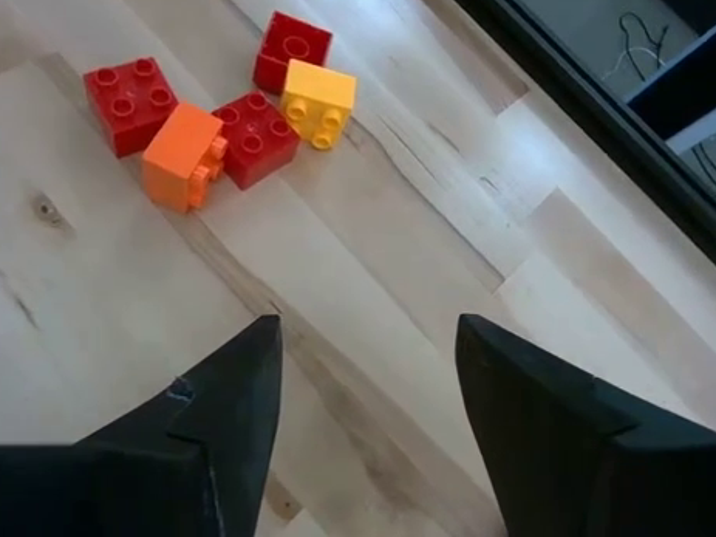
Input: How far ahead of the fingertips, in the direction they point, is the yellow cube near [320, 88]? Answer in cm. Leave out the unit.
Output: 14.2
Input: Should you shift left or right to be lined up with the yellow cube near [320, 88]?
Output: left
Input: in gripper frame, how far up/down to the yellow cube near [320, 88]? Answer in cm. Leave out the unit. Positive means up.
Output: 4.6
